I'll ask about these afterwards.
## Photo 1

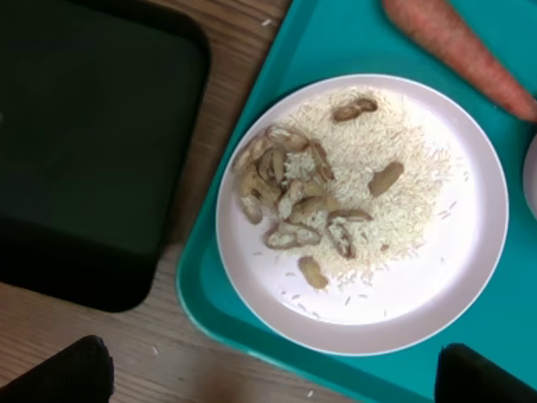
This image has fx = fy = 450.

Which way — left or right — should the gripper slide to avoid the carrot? left
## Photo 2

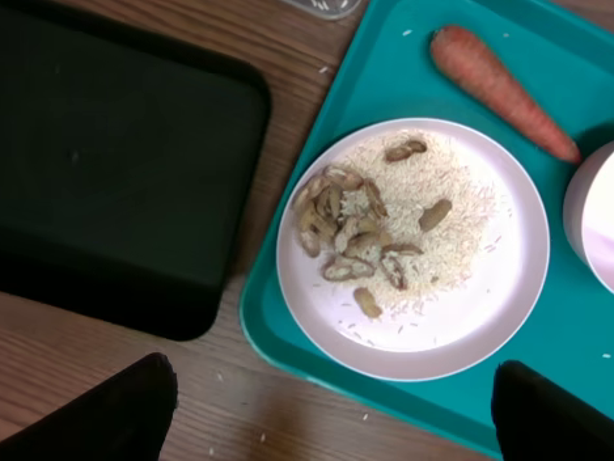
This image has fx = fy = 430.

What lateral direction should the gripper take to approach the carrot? right
